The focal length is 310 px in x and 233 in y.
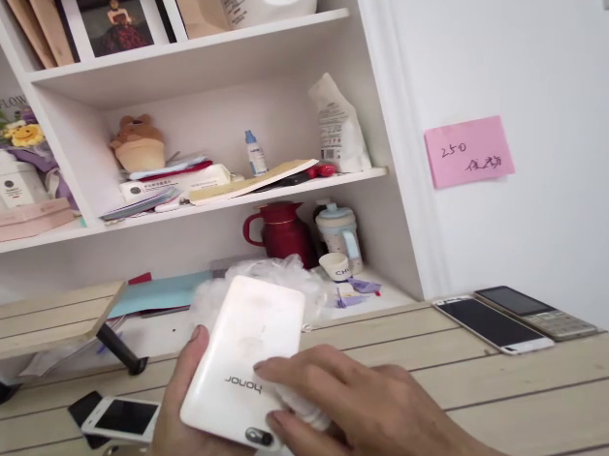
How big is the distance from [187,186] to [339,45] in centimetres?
49.0

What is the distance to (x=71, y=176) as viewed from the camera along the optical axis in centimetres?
44.9

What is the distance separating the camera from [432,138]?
57.4cm

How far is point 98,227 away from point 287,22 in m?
0.569

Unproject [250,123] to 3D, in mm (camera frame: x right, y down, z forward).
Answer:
(-142, -384, 805)

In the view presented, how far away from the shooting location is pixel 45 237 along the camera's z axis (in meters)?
0.513

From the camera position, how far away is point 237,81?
723mm

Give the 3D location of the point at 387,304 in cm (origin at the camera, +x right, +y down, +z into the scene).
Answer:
(15.6, 19.8, 72.5)

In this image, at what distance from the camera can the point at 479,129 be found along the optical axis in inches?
23.53

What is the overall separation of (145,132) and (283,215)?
46.7 centimetres

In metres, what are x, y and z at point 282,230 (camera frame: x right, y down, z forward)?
(-0.060, 0.007, 0.857)

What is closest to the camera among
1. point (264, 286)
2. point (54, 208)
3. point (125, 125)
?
point (264, 286)

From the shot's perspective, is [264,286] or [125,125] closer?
[264,286]

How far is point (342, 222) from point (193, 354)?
60.3 centimetres

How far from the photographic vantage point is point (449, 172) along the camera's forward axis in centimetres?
61.2

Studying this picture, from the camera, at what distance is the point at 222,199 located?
549mm

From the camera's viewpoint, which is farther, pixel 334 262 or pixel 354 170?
pixel 334 262

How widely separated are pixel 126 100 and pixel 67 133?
27.4 centimetres

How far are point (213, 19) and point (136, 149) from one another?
398 millimetres

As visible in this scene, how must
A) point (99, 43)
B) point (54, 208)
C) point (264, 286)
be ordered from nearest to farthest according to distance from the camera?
point (264, 286) → point (99, 43) → point (54, 208)

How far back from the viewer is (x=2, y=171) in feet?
1.852

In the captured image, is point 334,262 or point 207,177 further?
point 334,262

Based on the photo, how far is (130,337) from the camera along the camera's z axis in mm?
680
